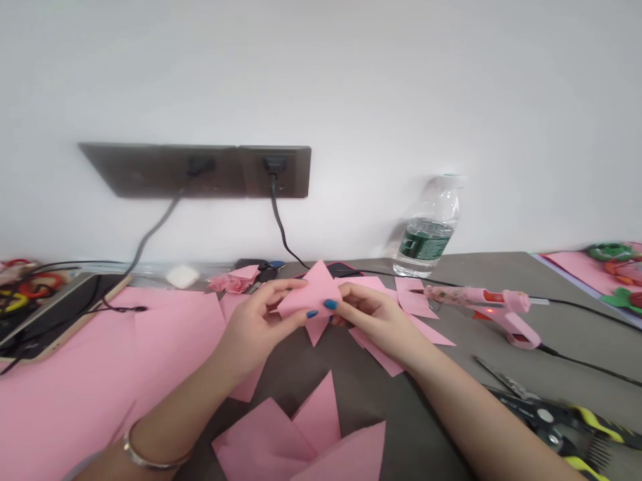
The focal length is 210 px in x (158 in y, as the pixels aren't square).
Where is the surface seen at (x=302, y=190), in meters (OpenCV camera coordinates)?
(-0.026, -0.090, 0.282)

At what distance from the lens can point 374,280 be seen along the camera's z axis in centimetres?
36.0

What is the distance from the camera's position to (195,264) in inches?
15.16

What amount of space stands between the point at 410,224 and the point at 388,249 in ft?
0.34

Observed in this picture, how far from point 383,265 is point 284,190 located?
0.896 feet

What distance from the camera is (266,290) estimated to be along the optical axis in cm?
22.0

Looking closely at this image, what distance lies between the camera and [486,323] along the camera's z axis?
306mm

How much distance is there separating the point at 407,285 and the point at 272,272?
231mm

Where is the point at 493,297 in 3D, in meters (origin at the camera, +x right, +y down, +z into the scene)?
(0.201, 0.090, 0.270)

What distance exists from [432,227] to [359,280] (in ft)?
0.51

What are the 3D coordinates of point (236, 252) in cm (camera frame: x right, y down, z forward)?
(-16.7, 3.3, 39.3)

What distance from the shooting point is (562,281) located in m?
0.41

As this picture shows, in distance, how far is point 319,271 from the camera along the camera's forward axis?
269 millimetres

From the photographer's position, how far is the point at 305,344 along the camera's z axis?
256 millimetres

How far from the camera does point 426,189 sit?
0.31 metres

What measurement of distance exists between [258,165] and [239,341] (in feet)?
0.83

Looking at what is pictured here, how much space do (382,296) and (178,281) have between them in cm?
31.2

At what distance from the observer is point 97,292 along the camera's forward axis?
0.35 m
